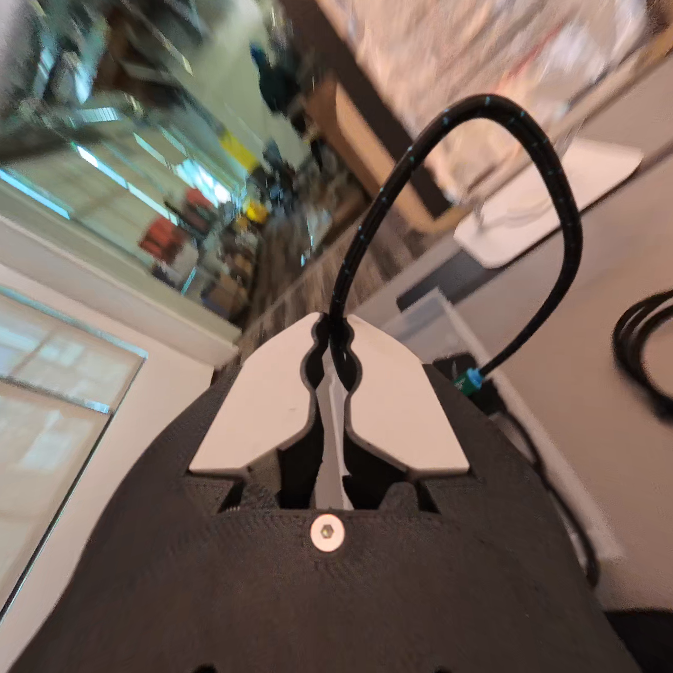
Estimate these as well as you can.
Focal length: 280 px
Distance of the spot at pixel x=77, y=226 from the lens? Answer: 3.30 m
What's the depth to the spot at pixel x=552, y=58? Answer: 0.32 m
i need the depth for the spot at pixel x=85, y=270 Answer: 2.54 m
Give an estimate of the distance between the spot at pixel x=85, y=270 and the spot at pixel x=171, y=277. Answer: 0.80 m
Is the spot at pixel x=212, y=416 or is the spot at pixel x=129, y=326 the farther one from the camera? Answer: the spot at pixel x=129, y=326
